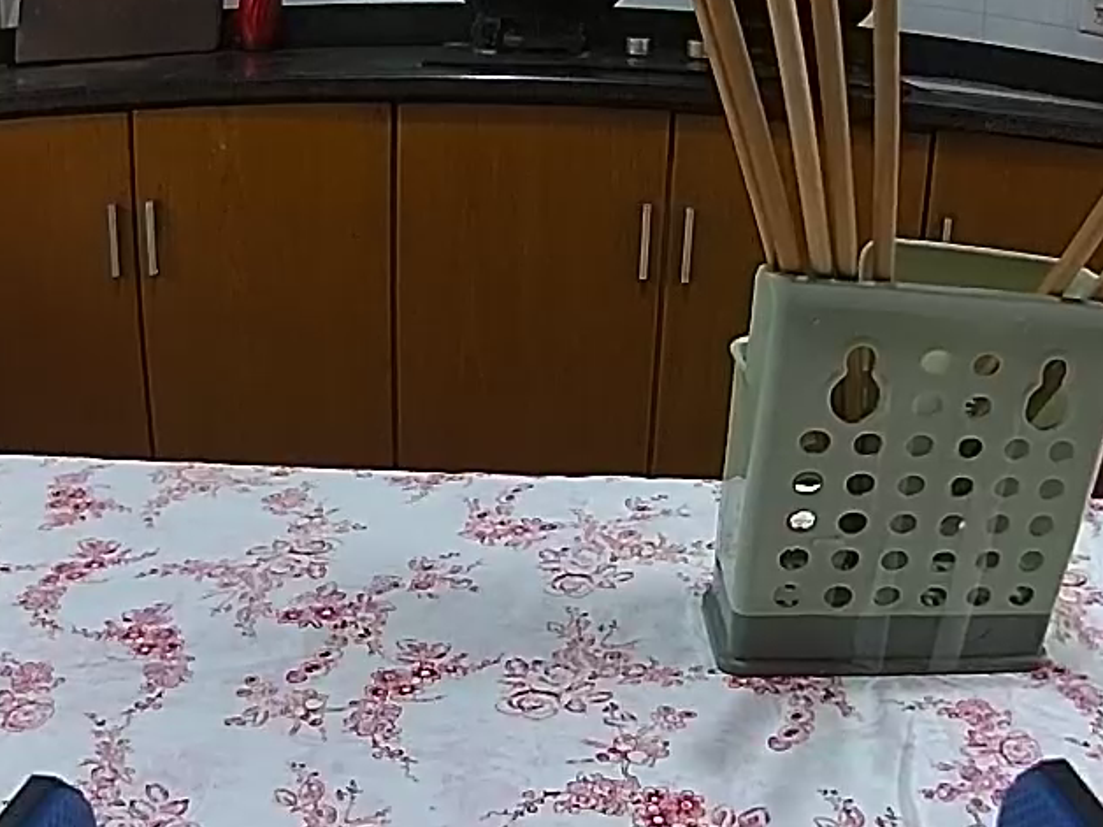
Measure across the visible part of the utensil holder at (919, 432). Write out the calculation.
True span ~ 15.3 cm
Edges: (899, 672), (947, 244)
Span in pixels = sqrt((947 - 899)**2 + (672 - 244)**2) = 431 px
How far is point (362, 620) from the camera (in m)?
0.39
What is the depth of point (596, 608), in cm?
40.4
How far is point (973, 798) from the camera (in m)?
0.30
